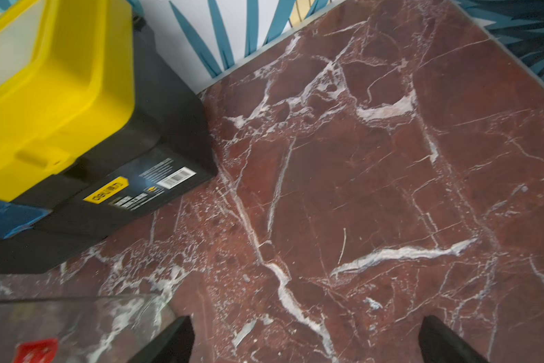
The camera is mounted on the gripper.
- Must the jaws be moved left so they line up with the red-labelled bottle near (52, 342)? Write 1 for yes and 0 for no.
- 1
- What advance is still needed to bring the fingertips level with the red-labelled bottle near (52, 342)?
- About 4.1 centimeters.
